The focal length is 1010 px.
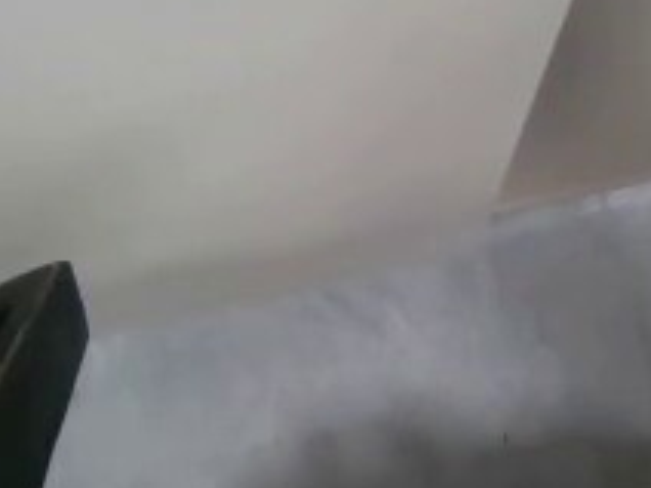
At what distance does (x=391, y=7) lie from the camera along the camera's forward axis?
12.83 inches

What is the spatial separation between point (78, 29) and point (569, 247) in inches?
20.34

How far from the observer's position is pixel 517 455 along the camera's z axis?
2.303 ft

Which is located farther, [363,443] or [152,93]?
[363,443]

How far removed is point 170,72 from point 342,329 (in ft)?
1.375

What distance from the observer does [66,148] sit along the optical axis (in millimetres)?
366

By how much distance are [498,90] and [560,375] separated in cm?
35.8

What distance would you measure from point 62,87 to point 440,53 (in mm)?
132

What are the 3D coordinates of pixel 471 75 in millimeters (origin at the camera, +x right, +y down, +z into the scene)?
(57, -64, 389)

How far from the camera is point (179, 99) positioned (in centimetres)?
35.1

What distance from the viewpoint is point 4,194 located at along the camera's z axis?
391mm

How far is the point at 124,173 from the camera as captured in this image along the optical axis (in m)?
0.400

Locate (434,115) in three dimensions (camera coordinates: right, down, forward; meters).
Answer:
(0.046, -0.053, 0.421)

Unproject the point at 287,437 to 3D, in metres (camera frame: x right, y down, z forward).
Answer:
(-0.026, 0.139, 0.709)

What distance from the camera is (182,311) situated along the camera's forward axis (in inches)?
24.87

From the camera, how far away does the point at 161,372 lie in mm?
720

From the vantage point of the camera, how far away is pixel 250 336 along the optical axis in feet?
2.385

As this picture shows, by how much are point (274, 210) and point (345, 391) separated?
261mm

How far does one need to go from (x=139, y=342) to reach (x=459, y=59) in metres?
0.420
